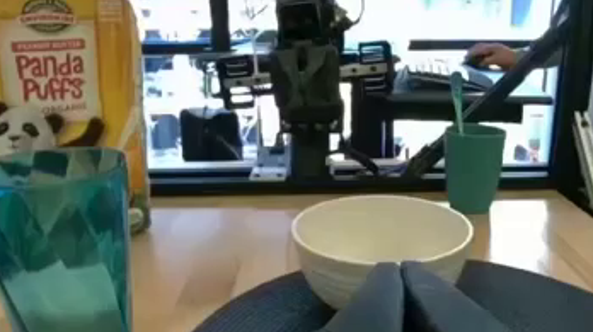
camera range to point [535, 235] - 60 cm
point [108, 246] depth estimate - 34 cm
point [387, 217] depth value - 52 cm
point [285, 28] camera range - 60 cm
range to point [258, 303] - 48 cm
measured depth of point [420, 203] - 51 cm
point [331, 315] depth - 46 cm
